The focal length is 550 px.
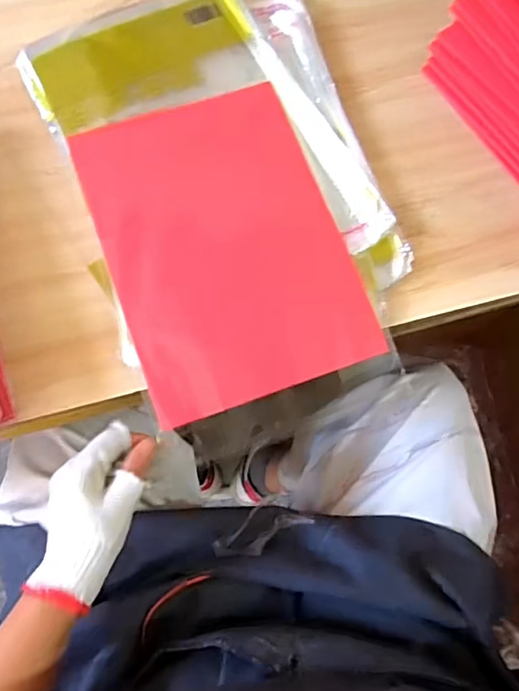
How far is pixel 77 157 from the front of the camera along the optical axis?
495 millimetres

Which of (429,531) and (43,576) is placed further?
(429,531)

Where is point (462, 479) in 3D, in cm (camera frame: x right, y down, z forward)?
(20.8, 13.8, 57.3)

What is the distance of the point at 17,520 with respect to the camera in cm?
52.2

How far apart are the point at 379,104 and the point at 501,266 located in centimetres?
20.4

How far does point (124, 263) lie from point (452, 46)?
0.379 meters

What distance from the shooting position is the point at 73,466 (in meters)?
0.421

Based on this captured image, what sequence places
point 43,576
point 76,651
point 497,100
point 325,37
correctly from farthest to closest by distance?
1. point 325,37
2. point 497,100
3. point 76,651
4. point 43,576

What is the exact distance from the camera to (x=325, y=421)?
728 millimetres

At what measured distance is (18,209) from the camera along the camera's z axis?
0.504 metres

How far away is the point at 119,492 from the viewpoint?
1.378 ft

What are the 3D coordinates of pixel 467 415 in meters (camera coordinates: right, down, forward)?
(0.232, 0.079, 0.627)

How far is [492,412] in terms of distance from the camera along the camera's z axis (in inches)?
50.19

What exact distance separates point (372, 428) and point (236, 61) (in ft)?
1.355

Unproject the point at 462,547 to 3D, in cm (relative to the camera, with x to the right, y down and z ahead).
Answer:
(19.0, 19.1, 52.7)

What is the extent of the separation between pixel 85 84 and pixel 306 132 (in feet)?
0.739

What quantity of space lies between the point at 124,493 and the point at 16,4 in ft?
1.655

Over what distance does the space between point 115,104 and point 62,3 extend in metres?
0.131

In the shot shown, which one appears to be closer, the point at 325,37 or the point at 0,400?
the point at 0,400

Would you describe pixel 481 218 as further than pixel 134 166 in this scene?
Yes

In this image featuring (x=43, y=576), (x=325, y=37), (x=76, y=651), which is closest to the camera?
(x=43, y=576)

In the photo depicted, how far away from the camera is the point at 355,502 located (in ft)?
1.876

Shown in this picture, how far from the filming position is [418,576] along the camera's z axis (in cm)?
48.8
